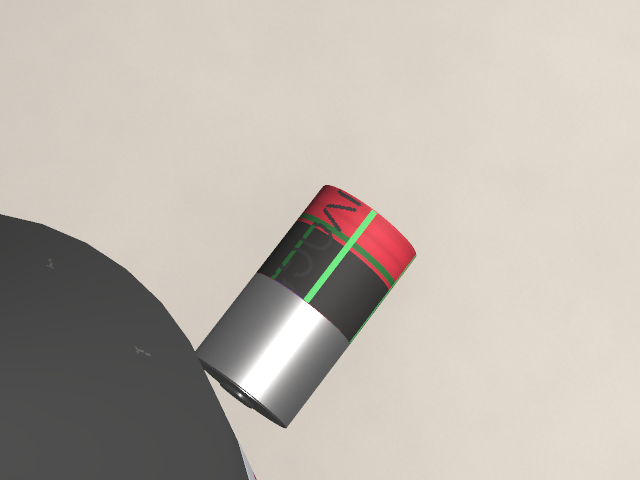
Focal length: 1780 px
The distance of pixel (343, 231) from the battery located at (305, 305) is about 23 mm.
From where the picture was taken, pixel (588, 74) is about 528 mm away.
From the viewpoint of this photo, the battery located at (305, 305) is 479 mm away.
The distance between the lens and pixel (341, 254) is 482 mm.
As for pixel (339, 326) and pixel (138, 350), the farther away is pixel (339, 326).
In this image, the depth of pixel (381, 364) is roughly 509 mm.
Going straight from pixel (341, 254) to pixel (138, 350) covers 224 mm.
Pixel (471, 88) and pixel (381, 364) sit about 87 mm from each other.
